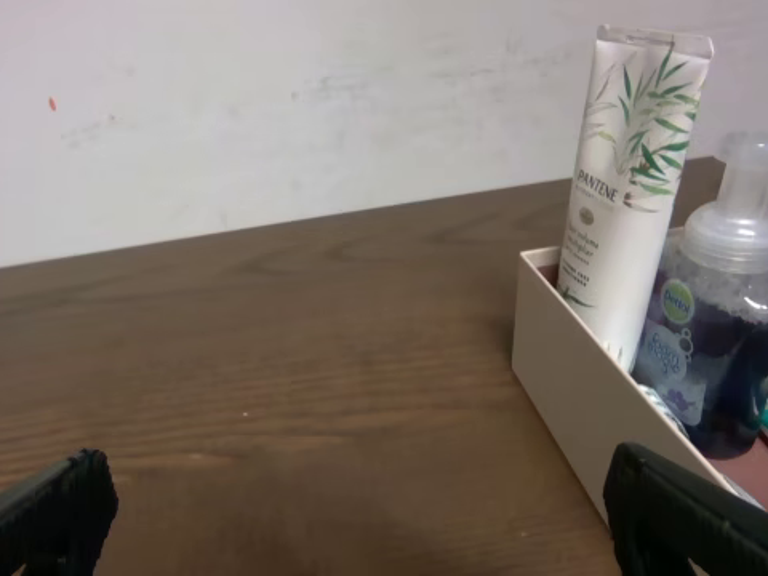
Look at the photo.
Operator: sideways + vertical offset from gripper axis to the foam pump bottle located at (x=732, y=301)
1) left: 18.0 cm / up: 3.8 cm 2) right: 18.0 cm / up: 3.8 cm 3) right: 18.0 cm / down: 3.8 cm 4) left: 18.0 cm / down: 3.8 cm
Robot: 3)
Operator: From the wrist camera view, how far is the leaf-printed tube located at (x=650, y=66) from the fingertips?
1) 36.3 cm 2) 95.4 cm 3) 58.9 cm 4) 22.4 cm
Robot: 4)
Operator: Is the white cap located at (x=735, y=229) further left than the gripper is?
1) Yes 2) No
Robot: 2)
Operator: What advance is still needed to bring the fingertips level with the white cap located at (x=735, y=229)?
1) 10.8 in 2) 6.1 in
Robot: 2)
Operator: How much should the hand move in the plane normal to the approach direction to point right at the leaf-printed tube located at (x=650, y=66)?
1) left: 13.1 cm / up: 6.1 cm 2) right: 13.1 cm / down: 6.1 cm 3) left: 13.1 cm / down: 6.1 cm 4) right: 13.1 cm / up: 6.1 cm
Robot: 4)
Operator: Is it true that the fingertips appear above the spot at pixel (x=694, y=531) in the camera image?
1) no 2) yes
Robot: 2)
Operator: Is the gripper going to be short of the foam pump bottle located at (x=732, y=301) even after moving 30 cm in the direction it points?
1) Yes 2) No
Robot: 2)
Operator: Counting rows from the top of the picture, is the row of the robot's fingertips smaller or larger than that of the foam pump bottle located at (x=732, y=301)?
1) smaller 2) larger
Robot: 2)
